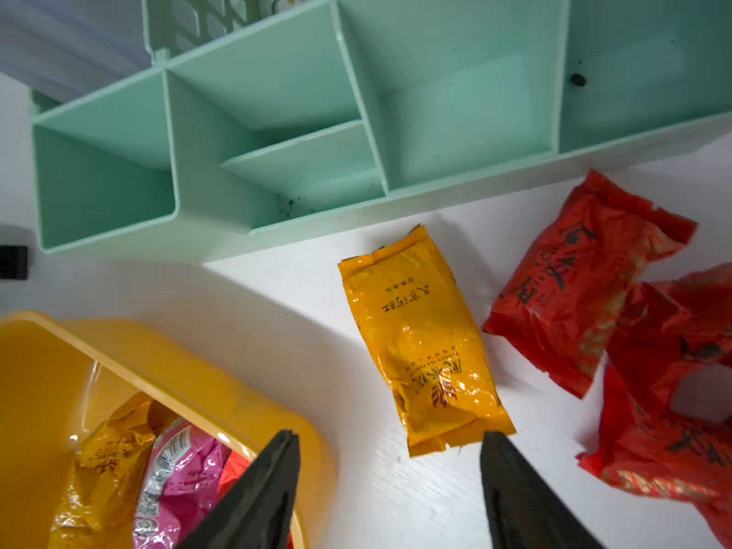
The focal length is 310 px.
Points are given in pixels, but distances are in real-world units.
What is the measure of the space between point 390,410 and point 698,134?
0.203 meters

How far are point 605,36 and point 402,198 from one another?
0.409 feet

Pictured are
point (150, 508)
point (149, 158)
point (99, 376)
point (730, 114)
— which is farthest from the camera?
point (99, 376)

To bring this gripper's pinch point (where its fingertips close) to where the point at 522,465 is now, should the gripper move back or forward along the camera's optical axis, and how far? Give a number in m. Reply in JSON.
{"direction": "back", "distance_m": 0.020}

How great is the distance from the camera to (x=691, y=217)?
6.02 inches

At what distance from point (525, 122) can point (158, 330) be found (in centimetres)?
28.2

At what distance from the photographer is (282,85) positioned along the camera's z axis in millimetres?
153

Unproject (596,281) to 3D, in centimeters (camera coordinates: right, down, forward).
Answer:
(10.4, 0.3, 13.3)

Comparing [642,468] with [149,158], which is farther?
[149,158]

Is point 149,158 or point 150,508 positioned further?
point 149,158

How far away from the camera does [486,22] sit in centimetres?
13.6

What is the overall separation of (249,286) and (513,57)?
20.7cm

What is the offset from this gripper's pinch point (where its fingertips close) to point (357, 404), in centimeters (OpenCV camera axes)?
(-1.0, 2.8, 10.4)

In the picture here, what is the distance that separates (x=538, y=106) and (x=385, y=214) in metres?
0.091

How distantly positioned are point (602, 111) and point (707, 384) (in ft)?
0.468

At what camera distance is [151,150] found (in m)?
0.192

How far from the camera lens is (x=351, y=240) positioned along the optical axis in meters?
0.203

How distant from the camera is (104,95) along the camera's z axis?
0.481 ft

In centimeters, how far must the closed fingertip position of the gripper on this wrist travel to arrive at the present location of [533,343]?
9.9

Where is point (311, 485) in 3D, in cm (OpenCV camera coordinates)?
(-2.9, 10.7, 16.9)

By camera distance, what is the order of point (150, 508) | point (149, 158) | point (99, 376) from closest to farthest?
point (150, 508) < point (149, 158) < point (99, 376)

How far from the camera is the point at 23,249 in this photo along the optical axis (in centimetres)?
28.5

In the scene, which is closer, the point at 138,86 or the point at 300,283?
the point at 138,86

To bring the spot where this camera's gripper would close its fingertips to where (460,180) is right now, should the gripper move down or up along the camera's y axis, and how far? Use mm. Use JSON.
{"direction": "up", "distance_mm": 93}

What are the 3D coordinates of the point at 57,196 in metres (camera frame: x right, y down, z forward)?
(-0.157, -0.037, 0.164)

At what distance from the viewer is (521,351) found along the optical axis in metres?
0.150

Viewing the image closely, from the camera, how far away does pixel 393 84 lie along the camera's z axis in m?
0.167
